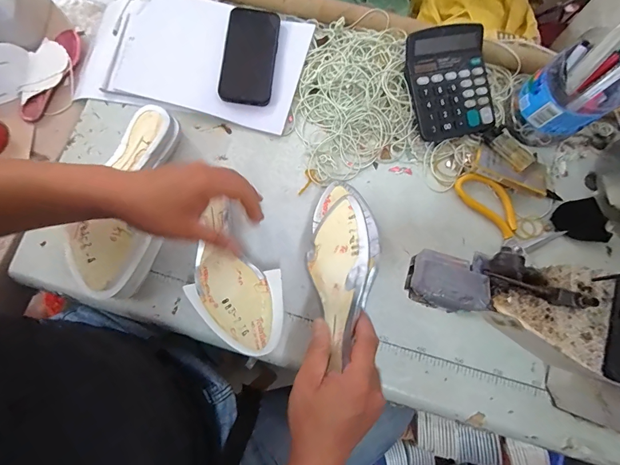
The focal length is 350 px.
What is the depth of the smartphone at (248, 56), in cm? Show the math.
Edges: (255, 9), (242, 104)
Actual span across the line of sight ≈ 14.2 cm
Apparent span = sqrt((255 - 242)^2 + (104 - 9)^2) = 96 px
Depth = focal length * actual span / apparent span = 350 * 14.2 / 96 = 51.8 cm
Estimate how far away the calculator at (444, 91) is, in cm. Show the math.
Edges: (439, 26), (453, 138)
Actual span across the line of sight ≈ 15.7 cm
Apparent span = sqrt((453 - 439)^2 + (138 - 26)^2) = 113 px
Depth = focal length * actual span / apparent span = 350 * 15.7 / 113 = 48.6 cm
